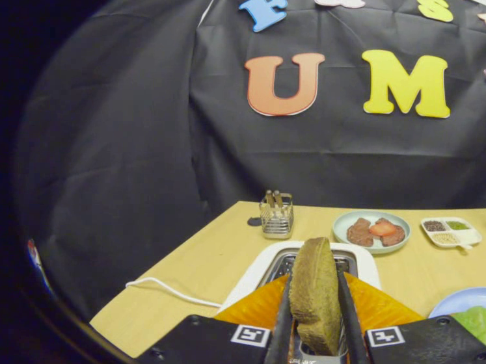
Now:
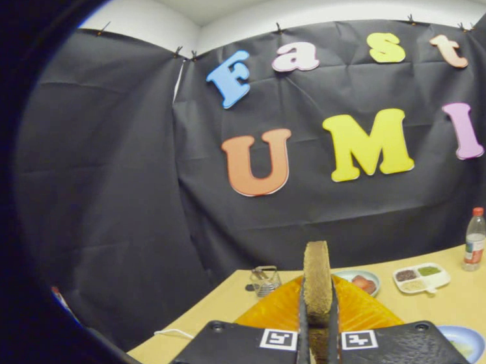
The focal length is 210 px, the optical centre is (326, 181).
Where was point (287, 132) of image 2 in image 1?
[321, 57]
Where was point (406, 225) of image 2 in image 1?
[432, 175]
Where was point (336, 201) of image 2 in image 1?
[363, 133]
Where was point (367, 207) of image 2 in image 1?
[397, 147]
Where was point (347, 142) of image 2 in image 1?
[385, 75]
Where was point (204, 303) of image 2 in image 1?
[194, 241]
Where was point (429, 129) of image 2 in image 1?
[468, 85]
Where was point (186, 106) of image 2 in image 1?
[212, 29]
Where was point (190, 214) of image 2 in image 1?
[196, 136]
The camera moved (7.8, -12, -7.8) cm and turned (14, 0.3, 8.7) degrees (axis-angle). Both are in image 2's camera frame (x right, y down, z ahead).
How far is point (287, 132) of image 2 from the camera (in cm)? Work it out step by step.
Same point in image 1: (321, 57)
Lens distortion: too large to triangulate
Depth by eye ≈ 85.4 cm
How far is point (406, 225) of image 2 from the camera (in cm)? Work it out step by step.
Same point in image 1: (432, 175)
Lens distortion: too large to triangulate
Depth by eye ≈ 81.8 cm
